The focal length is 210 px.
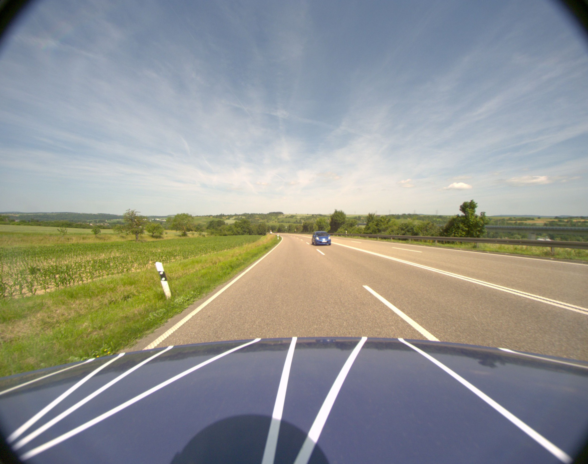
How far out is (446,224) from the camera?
20558mm

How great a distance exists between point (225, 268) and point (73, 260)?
15.6 meters

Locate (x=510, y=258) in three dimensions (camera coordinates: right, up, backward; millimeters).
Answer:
(11305, -1291, -10823)

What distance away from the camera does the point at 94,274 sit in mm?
9886

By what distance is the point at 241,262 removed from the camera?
1156cm

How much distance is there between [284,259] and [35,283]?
1051cm

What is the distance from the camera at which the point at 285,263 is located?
11133mm

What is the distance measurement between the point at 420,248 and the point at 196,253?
19.7 meters

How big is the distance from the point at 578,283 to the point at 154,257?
68.7 feet

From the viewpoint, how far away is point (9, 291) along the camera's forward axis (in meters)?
6.59

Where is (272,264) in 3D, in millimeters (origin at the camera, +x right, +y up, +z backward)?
(-1221, -1590, -11035)

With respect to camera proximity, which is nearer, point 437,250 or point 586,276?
point 586,276

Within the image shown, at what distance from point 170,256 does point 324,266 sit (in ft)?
42.4

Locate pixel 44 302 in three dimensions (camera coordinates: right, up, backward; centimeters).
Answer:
(-705, -190, -581)

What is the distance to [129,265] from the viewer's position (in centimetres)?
1220

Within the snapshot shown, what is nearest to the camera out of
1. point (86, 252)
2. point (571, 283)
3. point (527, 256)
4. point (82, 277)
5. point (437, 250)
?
point (571, 283)

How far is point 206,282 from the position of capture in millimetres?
6911

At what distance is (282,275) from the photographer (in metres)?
7.97

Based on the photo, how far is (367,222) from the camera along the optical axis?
42591 millimetres

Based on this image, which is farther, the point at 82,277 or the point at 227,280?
the point at 82,277

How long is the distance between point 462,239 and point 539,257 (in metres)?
4.94

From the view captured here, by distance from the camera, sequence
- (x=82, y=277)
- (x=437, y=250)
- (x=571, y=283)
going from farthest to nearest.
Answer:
(x=437, y=250), (x=82, y=277), (x=571, y=283)

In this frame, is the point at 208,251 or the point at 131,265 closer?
the point at 131,265
